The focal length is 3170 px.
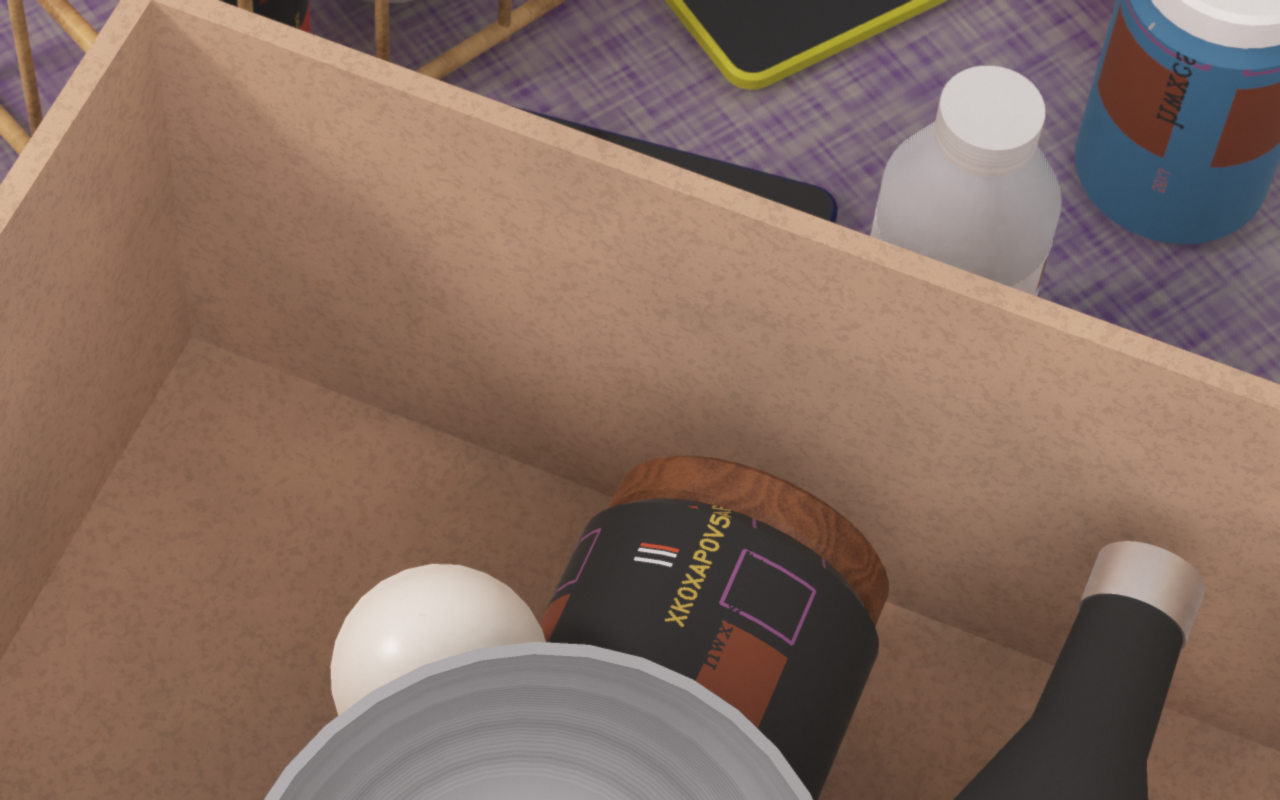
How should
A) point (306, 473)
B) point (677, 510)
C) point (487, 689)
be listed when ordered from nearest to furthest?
point (487, 689) < point (677, 510) < point (306, 473)

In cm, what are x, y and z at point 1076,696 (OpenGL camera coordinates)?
(11.3, -7.7, -82.0)

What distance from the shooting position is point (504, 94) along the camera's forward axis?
3.493 ft

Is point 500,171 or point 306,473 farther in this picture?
point 306,473

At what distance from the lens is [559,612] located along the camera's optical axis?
0.86 m

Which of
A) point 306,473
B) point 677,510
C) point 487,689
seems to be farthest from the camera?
point 306,473

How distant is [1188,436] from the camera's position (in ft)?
2.74

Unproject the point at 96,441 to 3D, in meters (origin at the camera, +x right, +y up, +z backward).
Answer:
(-0.163, -0.012, -0.951)

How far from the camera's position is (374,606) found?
2.644 feet

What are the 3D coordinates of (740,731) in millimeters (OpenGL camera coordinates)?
(25, -82, -783)

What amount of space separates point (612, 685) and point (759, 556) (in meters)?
0.08

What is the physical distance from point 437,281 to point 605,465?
0.283 ft

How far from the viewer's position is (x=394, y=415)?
3.253 feet

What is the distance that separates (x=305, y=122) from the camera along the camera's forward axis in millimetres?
880

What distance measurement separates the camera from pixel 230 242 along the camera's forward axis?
3.109 ft

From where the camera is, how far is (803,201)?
103.8 centimetres

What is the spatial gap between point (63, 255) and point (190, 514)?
0.13 meters

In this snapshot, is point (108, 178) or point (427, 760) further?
point (108, 178)

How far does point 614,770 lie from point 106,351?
22.3 cm

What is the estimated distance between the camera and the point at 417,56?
1.07m

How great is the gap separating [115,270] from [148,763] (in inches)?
5.66

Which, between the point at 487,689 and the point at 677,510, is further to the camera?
the point at 677,510

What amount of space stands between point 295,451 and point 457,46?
16.4 cm
